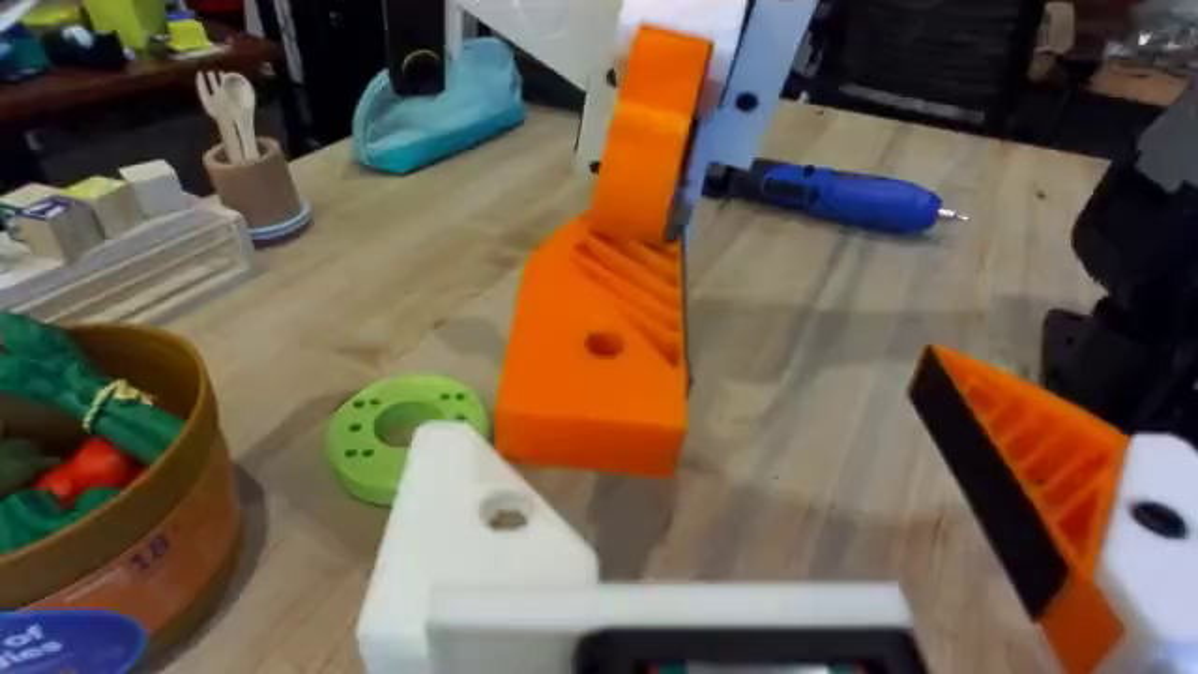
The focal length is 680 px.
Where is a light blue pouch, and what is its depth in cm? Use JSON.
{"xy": [418, 130], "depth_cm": 68.3}
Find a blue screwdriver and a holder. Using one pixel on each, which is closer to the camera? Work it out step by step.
Blue screwdriver: at (867, 203), depth ≈ 59.7 cm
Holder: at (255, 186), depth ≈ 54.2 cm
Comparison: 54.2 < 59.7
Answer: holder
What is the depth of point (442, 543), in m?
0.107
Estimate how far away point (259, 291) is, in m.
0.513
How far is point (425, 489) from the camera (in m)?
0.117
